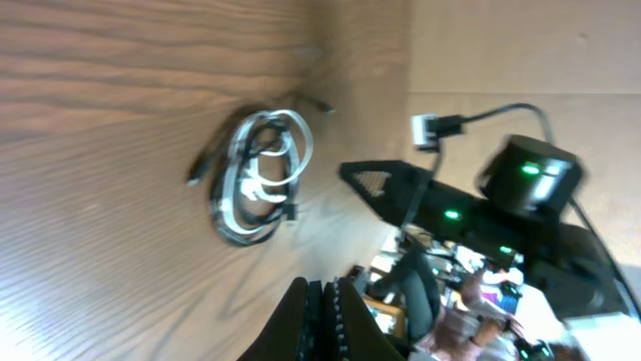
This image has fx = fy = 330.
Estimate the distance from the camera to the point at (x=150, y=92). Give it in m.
0.252
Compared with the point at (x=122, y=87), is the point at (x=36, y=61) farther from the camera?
No
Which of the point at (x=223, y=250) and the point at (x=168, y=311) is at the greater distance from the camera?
point at (x=223, y=250)
